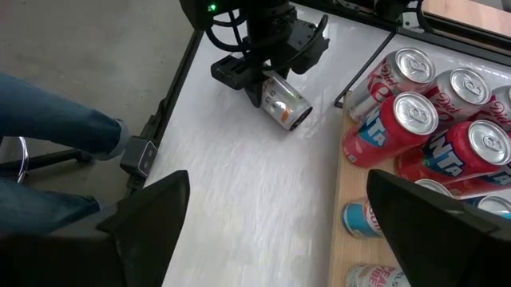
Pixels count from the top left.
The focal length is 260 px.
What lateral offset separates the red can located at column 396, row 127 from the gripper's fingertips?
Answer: 14.6 cm right
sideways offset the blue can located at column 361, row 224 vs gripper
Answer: 11.7 cm right
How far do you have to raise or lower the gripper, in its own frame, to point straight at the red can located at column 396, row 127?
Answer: 2.7 cm down
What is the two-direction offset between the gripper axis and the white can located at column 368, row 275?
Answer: 11.8 cm right, then 18.3 cm down
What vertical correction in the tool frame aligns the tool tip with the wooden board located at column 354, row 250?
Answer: 19.5 cm down
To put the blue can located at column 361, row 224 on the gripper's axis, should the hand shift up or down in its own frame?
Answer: down
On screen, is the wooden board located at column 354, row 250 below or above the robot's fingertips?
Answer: below
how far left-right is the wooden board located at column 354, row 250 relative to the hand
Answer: 12.2 cm right
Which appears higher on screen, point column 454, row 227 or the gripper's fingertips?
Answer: the gripper's fingertips
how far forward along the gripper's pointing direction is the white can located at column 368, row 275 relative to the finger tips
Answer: about 12.2 cm
